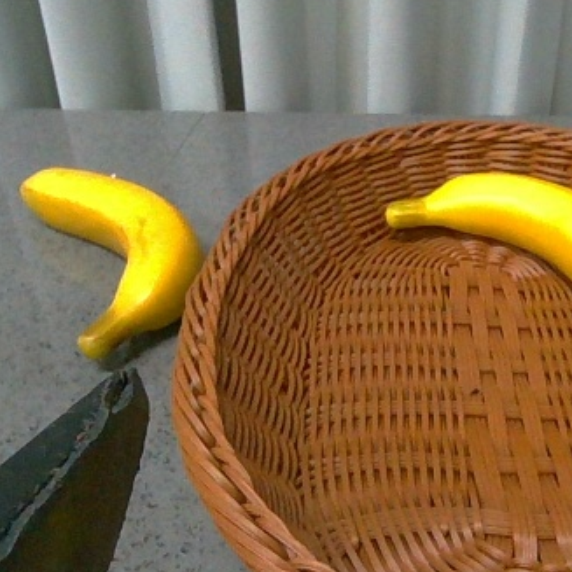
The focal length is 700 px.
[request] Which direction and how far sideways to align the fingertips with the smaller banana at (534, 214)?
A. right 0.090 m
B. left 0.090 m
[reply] A.
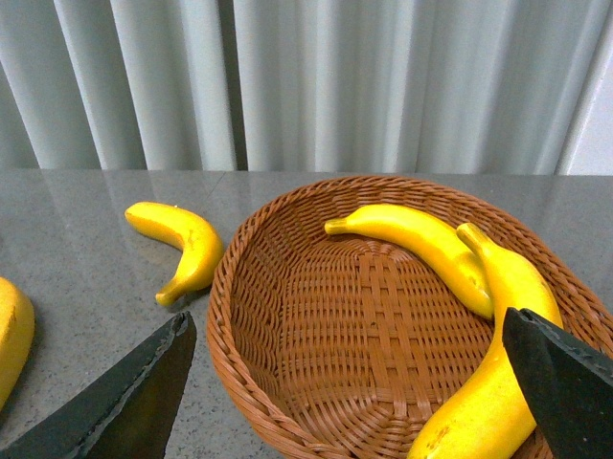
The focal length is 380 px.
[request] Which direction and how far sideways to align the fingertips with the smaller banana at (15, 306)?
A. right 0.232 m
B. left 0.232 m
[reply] B.
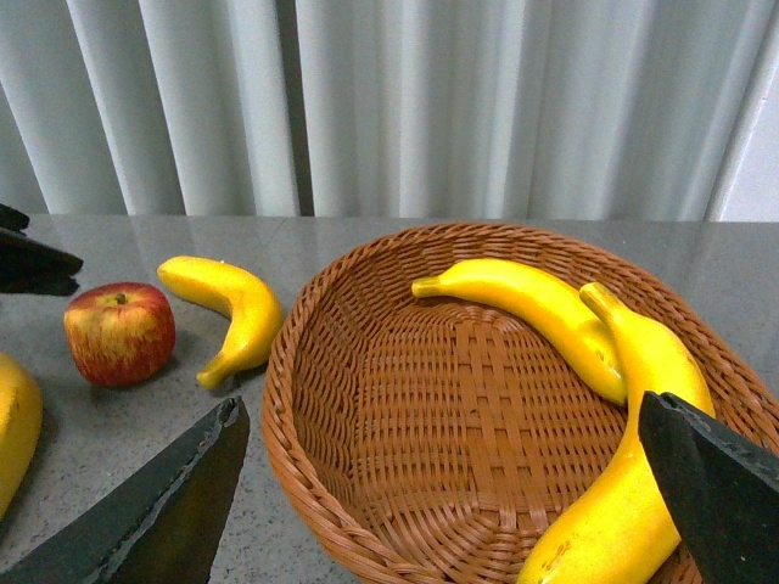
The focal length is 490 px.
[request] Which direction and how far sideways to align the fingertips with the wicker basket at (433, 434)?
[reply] right 0.017 m
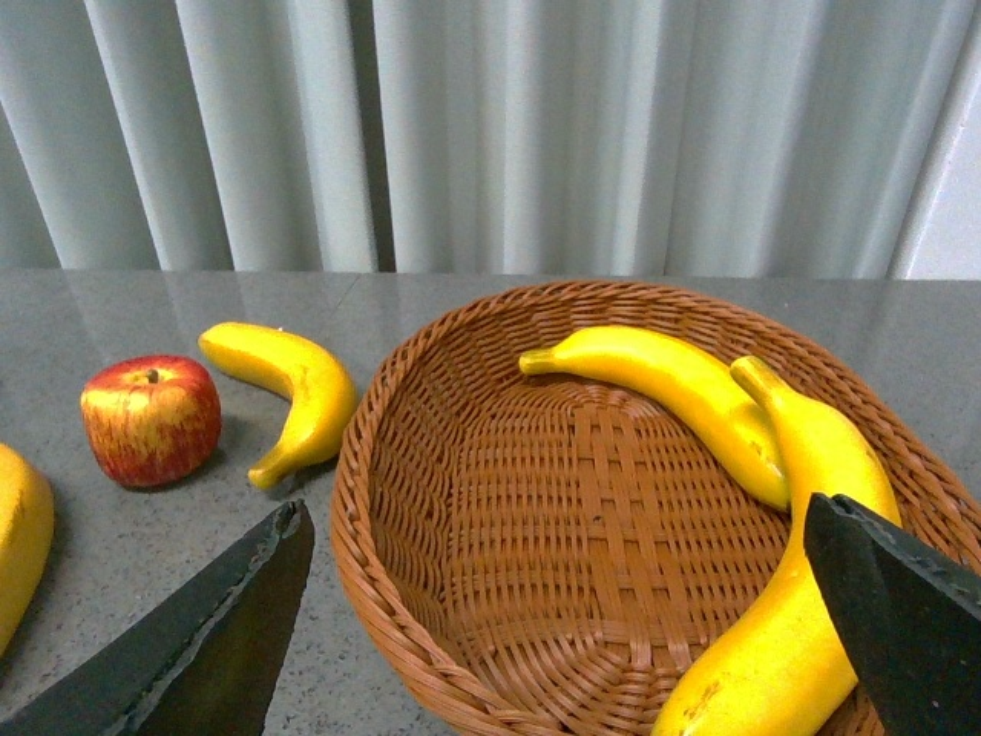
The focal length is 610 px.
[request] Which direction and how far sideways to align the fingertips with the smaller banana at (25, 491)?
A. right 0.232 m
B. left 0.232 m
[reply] B.
